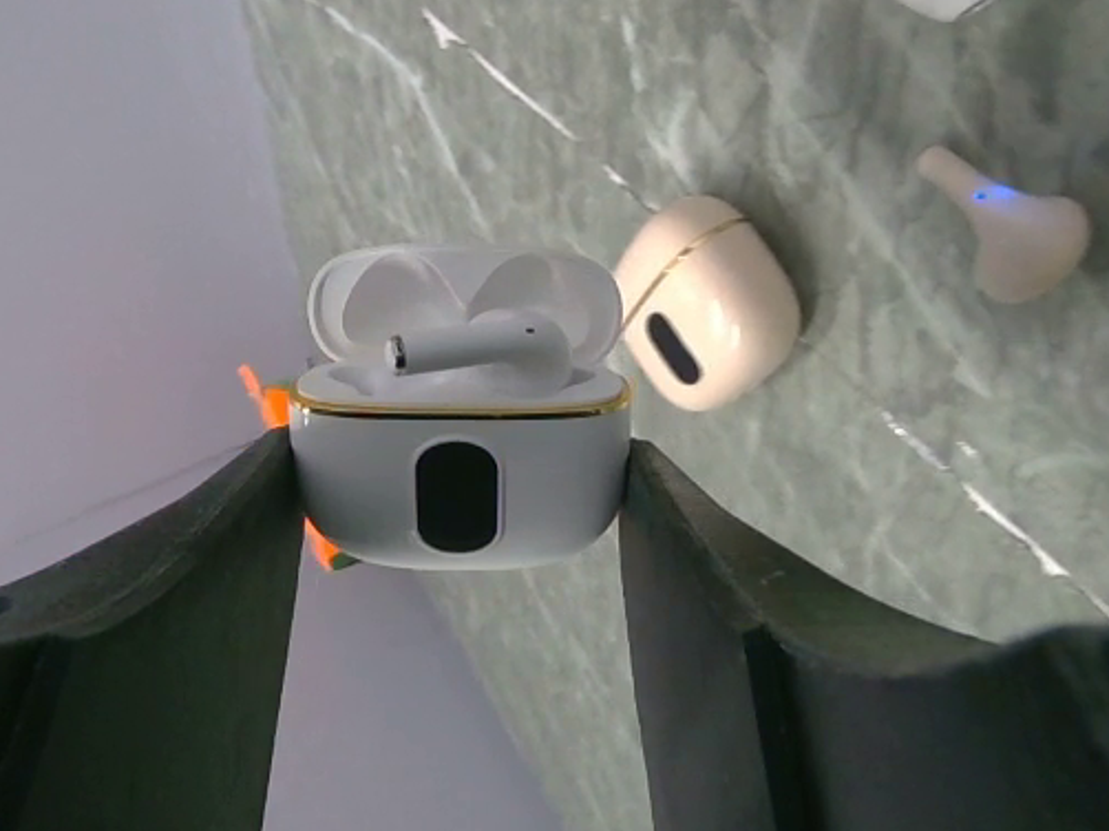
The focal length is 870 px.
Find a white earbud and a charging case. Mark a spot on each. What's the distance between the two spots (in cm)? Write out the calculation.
White earbud: pixel (518, 350), depth ≈ 13.6 cm
Charging case: pixel (429, 471), depth ≈ 13.0 cm
Offset across the image ≈ 2.3 cm
Depth offset = 13.6 − 13.0 = 0.6 cm
Straight-line distance = √(offset across the image² + depth offset²) = √(2.3² + 0.6²) = 2.4 cm
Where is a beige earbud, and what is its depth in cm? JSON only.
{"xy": [1032, 239], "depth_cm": 12.6}
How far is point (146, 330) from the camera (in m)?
0.722
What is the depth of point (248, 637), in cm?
10.6
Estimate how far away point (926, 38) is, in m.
0.143
